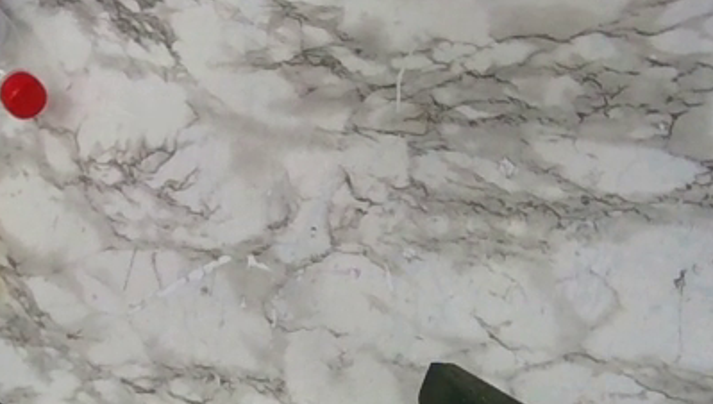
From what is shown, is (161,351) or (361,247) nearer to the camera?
(361,247)

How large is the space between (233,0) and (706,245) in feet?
1.047

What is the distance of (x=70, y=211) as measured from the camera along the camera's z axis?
54.9cm

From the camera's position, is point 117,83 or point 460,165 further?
point 117,83

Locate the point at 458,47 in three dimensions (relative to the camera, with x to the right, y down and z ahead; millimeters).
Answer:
(53, -84, 454)

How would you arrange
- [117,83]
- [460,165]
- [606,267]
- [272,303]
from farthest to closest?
[117,83], [272,303], [460,165], [606,267]

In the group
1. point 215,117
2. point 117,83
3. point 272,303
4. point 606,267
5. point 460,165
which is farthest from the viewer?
point 117,83

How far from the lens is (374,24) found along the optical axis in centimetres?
47.8

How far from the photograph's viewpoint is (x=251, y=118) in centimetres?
50.0

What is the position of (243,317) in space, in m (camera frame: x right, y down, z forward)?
(-0.070, 0.072, 0.473)

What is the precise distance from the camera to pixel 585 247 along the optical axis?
0.406 metres

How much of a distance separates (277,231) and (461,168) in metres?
0.116

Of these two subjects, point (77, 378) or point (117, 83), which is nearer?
point (77, 378)

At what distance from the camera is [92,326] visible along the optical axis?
1.707ft

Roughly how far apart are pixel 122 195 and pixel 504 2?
0.275 meters

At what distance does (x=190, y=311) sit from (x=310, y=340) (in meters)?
0.088

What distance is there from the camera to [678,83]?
1.331 feet

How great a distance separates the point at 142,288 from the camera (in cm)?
50.9

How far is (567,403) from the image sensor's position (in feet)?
1.289

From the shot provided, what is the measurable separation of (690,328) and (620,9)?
161mm

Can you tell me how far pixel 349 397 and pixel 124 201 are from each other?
215mm

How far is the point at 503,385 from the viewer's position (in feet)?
1.334

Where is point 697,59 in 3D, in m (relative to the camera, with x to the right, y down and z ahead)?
(0.158, -0.065, 0.405)
